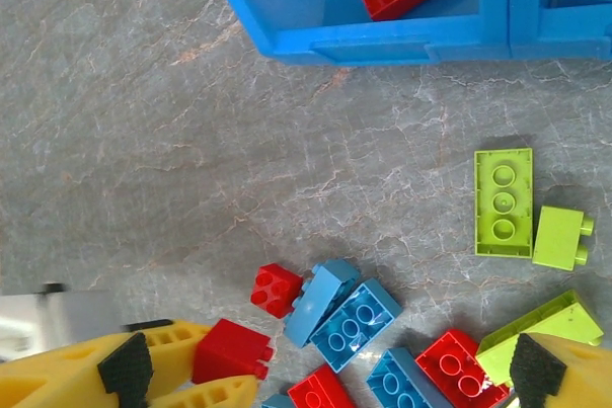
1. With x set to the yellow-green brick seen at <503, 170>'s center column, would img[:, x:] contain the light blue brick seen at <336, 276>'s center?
No
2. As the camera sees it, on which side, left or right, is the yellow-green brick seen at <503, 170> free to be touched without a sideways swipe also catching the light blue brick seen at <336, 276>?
Right
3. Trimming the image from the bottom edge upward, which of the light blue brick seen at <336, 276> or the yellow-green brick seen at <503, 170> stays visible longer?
The yellow-green brick
